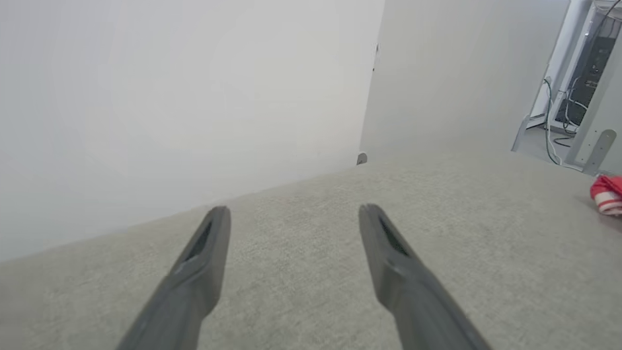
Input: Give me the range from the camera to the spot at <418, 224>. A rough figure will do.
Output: Approx. 26 centimetres
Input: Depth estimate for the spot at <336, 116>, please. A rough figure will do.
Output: Approx. 58 centimetres
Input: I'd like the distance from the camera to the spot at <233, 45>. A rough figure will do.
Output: Approx. 41 centimetres
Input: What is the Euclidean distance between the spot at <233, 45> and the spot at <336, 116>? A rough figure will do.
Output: Approx. 24 centimetres
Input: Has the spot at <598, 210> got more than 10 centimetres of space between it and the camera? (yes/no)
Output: Yes
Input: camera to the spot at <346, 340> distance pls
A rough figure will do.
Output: Approx. 16 centimetres
